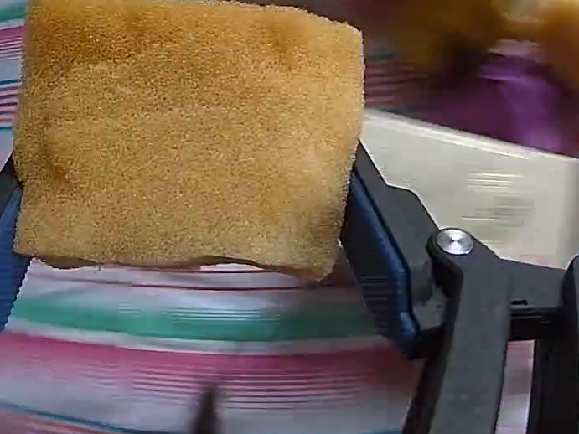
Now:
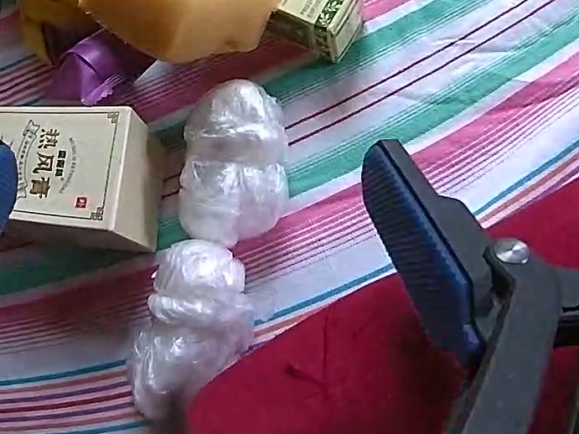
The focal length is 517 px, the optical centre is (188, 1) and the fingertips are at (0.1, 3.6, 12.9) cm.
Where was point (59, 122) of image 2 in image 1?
[513, 166]
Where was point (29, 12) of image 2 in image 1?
[441, 15]
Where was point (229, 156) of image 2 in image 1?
out of view
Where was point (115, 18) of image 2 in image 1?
[573, 61]
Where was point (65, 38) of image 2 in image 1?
[472, 55]
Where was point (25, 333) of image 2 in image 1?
[330, 387]
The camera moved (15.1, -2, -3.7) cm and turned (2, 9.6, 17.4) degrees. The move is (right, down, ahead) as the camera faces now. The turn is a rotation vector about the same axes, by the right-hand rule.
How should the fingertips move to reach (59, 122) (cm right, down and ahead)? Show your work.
Match in image 1: (513, 166)
Lens distortion: too large to triangulate
Depth ≈ 20.5 cm
Right of the camera ≈ -5.4 cm
Down from the camera ≈ 5.0 cm
From the fingertips = (right, down, depth) − fingertips = (-5.4, 5.0, 20.5) − (0.1, 3.6, 12.9) = (-5.5, 1.4, 7.6) cm
Is that point where the fingertips would close? no
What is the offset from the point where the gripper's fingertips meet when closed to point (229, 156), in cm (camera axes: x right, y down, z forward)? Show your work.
Match in image 1: out of view, so can't triangulate
Depth ≈ 19.3 cm
Right of the camera ≈ 1.6 cm
Down from the camera ≈ 6.0 cm
From the fingertips = (right, down, depth) − fingertips = (1.6, 6.0, 19.3) − (0.1, 3.6, 12.9) = (1.5, 2.4, 6.4) cm
Is that point where the fingertips would close? no
